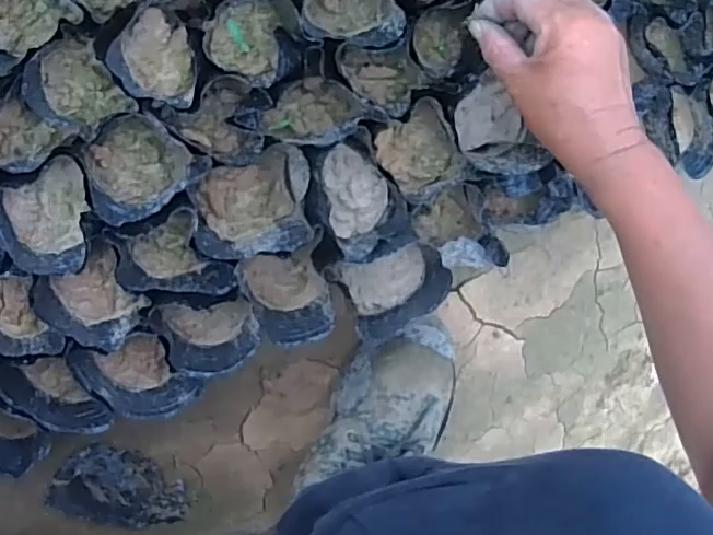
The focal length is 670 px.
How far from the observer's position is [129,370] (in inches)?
18.15

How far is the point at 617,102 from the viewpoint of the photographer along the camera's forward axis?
1.187ft

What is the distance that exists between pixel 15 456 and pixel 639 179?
0.467m

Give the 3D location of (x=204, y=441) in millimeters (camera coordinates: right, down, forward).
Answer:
(-129, 146, 546)

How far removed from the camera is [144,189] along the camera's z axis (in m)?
0.422

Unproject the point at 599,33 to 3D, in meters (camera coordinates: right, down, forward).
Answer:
(0.139, -0.135, 0.350)

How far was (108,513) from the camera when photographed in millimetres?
538

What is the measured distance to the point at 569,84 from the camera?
354 mm

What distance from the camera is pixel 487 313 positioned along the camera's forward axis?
580mm

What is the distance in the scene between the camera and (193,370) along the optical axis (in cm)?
45.0

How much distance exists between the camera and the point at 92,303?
1.424ft

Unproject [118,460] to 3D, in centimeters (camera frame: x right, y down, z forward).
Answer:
(-19.5, 15.7, 51.1)

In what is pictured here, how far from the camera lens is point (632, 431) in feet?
2.268
